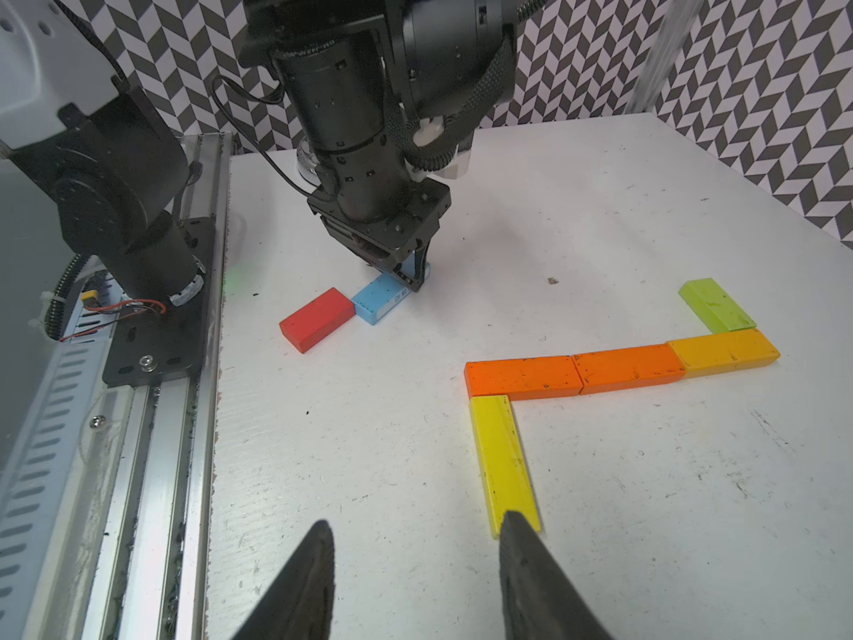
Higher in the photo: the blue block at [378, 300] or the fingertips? the blue block at [378, 300]
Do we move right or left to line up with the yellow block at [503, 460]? right
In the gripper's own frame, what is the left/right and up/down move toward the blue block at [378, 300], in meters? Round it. left: 0.02 meters; down: 0.04 meters
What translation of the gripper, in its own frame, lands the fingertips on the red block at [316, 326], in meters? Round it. left: 0.07 meters; down: 0.05 meters; forward: 0.22 meters
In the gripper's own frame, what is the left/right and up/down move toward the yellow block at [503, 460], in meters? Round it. right: 0.07 meters; down: 0.09 meters
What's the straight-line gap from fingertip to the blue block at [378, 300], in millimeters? 252 millimeters
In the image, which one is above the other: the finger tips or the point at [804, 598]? the finger tips
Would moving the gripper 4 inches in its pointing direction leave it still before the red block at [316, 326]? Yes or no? yes
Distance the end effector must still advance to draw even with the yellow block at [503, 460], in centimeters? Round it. 12 centimeters
